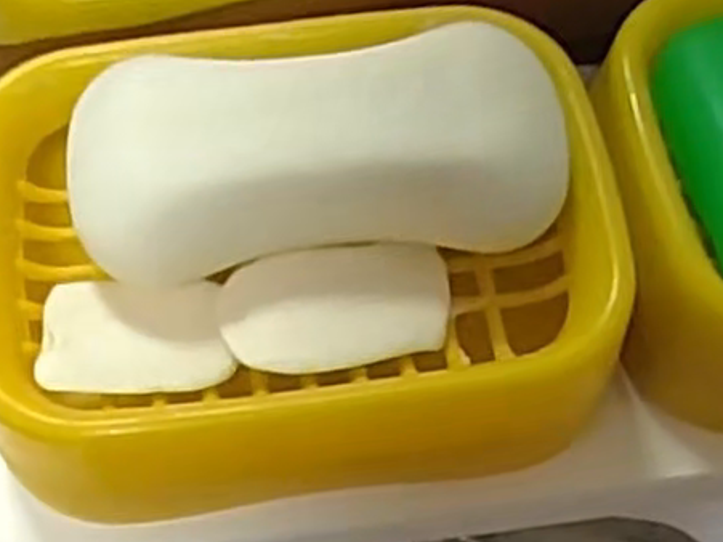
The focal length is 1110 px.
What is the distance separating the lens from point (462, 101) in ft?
0.669

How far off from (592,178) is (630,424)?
1.99 inches

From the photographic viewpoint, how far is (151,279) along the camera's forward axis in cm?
19.9

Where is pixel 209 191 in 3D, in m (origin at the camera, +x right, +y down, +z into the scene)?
(-0.027, -0.014, 0.199)

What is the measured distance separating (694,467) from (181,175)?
113 mm

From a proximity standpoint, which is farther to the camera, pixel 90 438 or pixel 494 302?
pixel 494 302

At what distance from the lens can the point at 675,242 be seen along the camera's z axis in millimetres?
205

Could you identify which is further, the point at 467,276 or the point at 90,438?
the point at 467,276

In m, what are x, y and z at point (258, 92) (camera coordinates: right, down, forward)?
(-0.018, -0.031, 0.202)

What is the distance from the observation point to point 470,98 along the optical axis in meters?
0.204

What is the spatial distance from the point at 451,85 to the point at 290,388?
61mm

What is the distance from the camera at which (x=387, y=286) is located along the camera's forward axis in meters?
0.209

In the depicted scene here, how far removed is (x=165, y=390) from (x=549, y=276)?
0.075 meters

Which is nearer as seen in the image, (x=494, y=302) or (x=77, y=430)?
(x=77, y=430)

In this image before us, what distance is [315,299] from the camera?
0.676ft

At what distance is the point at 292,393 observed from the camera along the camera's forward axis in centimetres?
19.9

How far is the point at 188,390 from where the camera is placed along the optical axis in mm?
198

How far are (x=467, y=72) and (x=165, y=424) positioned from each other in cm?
8.3

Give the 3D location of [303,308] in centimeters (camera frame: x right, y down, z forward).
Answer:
(-1.1, 0.7, 20.5)

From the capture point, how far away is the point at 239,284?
0.207 metres

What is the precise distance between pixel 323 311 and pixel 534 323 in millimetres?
40
